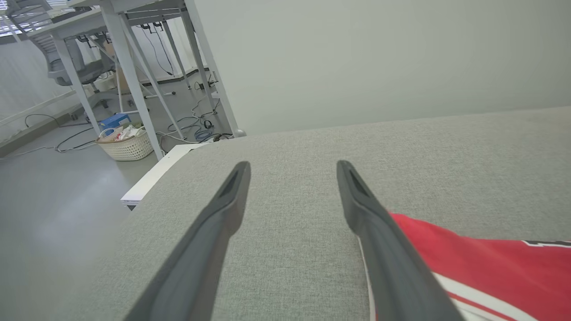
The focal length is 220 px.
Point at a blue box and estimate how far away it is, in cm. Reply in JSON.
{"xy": [117, 119], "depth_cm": 150.6}
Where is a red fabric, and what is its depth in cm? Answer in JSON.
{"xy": [518, 271], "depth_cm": 16.4}
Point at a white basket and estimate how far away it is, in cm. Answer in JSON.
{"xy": [131, 148], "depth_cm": 132.8}
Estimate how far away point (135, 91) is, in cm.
101.4
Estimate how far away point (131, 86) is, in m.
1.00
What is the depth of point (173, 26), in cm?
255.2
